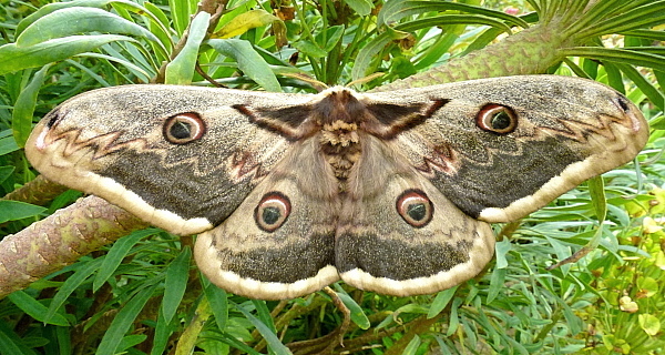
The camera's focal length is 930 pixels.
lens-to-narrow green leaf at <411, 27> distance: 27.0 cm.
longest side of the moth: 14.4 cm.
